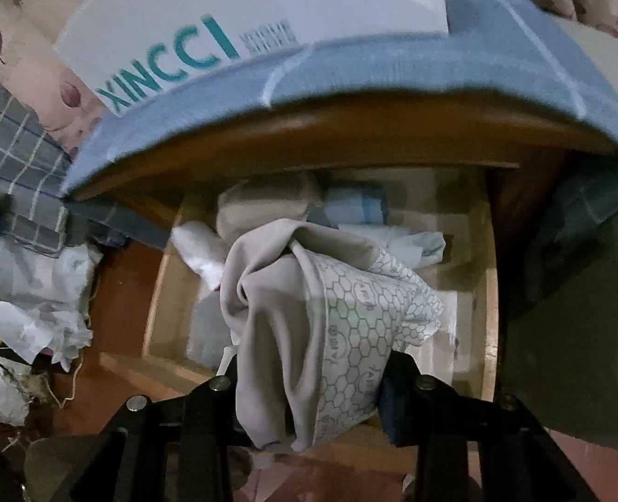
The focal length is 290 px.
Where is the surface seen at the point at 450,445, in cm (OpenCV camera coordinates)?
(3.4, 4.7, 5.1)

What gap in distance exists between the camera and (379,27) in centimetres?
11.0

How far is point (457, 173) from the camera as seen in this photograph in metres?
0.31

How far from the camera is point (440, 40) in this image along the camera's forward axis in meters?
0.10

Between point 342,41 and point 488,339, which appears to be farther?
point 488,339

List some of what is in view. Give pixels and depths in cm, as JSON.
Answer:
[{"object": "drawer", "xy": [486, 294], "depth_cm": 20.1}]

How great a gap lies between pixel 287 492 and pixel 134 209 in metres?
0.60

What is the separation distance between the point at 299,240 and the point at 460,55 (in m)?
0.11

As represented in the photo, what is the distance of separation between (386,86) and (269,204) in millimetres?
239

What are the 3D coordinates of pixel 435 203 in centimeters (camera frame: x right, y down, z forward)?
(15.0, -5.8, 31.4)

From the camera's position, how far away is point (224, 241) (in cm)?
35.1

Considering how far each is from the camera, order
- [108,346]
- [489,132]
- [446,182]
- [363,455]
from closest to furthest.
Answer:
[489,132] → [363,455] → [446,182] → [108,346]

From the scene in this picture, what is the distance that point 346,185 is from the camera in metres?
0.33

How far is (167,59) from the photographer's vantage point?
0.14m

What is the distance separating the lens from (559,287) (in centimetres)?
18.9

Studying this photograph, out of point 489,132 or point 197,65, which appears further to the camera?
point 197,65

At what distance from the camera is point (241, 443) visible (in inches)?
2.77

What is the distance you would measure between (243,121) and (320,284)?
99 mm
